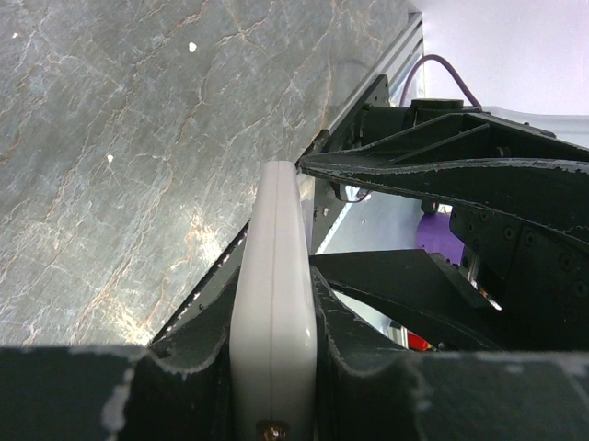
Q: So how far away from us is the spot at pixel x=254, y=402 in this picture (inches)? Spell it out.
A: three inches
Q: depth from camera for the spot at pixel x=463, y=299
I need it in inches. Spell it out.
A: seven inches
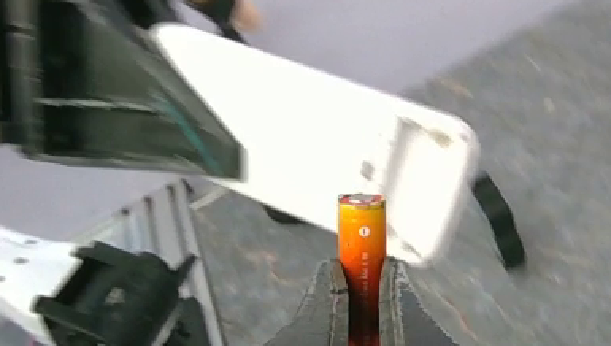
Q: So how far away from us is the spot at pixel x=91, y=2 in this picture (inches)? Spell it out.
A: ten inches
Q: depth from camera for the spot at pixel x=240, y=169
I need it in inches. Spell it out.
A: ten inches
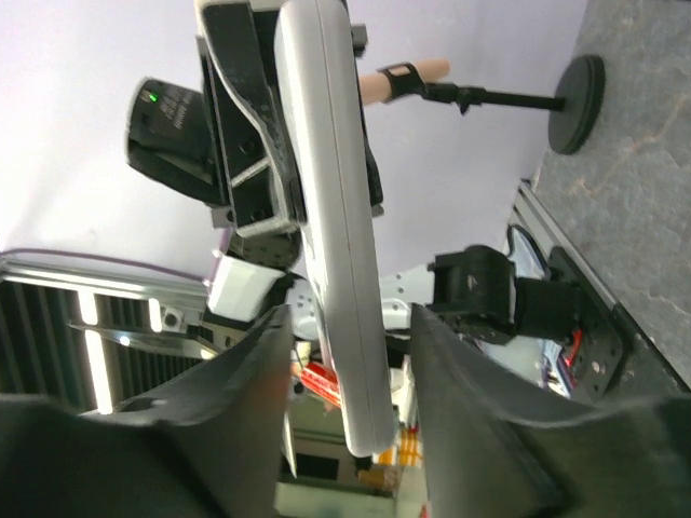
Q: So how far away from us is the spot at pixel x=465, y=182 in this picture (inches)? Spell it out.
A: twenty-nine inches
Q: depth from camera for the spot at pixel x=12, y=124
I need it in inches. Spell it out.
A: thirty inches
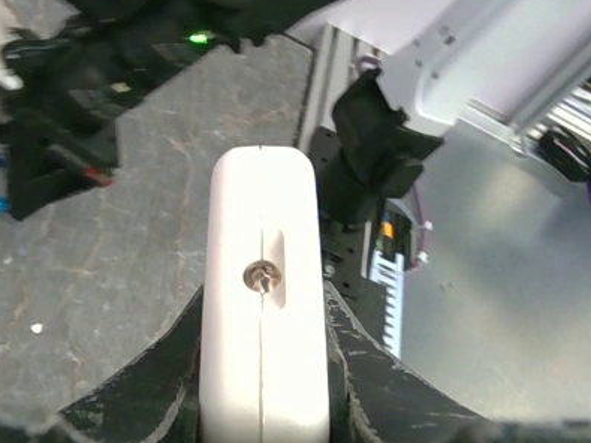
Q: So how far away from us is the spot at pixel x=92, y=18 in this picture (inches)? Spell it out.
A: thirteen inches
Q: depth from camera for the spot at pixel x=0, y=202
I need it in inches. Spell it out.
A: eighteen inches
